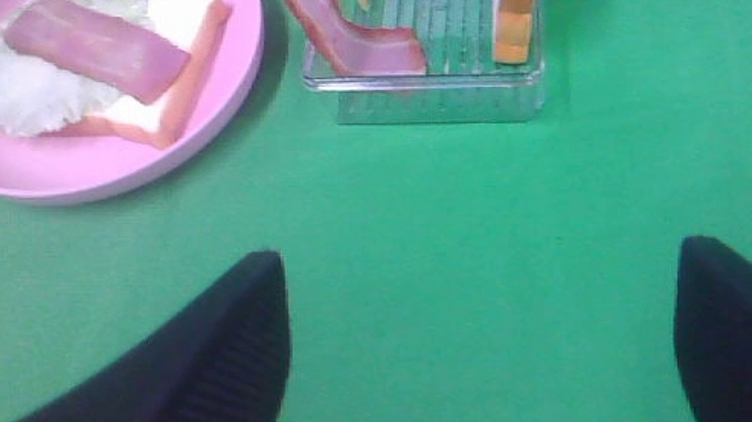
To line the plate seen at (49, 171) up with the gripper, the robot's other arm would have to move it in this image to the right.
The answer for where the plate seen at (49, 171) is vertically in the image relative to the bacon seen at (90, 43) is down.
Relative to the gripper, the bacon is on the left.
